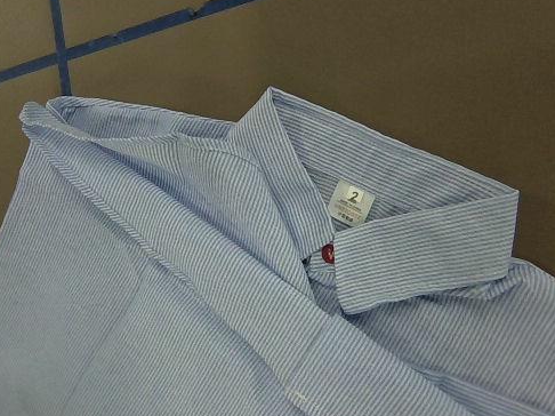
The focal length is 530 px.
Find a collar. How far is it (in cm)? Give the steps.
Position in the image: (439, 233)
Endpoints: (267, 181), (495, 278)
Span in pixels = sqrt((495 - 267)**2 + (278 - 181)**2) = 248 px
True span ~ 14.7 cm
Depth = focal length * true span / span in pixels = 530 * 14.7 / 248 = 31.4 cm
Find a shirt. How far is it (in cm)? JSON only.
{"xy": [165, 322], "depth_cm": 39.2}
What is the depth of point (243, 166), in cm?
34.4
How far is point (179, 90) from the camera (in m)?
0.39
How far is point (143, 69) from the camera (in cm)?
40.0
